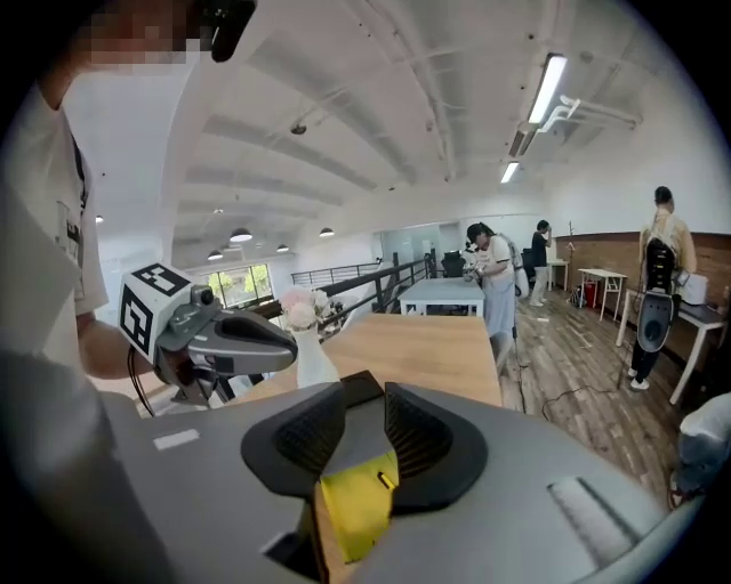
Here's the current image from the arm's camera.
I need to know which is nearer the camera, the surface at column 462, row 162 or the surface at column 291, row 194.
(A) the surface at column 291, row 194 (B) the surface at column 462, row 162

B

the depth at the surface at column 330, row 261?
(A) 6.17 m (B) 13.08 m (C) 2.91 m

A

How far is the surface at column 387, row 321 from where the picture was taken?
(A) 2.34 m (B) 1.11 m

B

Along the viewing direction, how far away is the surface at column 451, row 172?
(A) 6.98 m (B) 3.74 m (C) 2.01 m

B

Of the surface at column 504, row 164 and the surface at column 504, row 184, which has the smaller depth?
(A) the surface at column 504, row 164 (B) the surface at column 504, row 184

A

